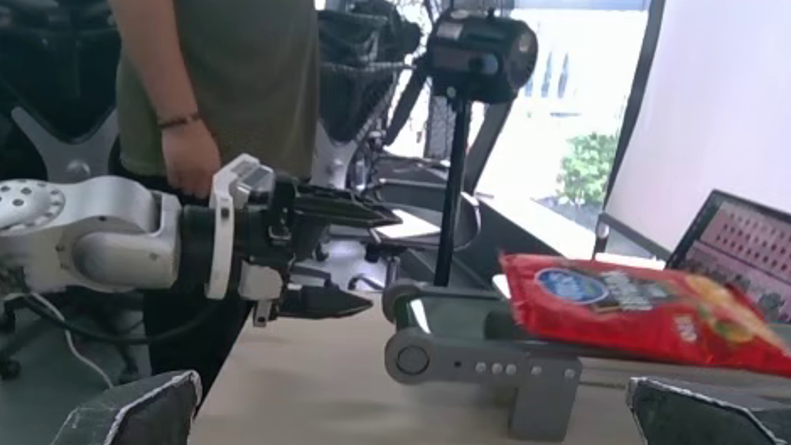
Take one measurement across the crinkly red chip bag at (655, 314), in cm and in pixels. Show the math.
True size ≈ 17.7 cm
Opposite edges: (511, 292), (773, 332)
Size in pixels = √((773 - 511)² + (332 - 292)²) = 265 px
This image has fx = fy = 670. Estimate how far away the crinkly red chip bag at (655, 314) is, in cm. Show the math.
Distance = focal length × true size / size in pixels = 670 × 17.7 / 265 = 44.8 cm
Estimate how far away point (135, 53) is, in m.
0.900
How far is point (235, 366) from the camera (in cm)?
49.6
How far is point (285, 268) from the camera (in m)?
0.417
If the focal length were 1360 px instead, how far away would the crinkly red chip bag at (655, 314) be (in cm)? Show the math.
Distance = focal length × true size / size in pixels = 1360 × 17.7 / 265 = 90.8 cm
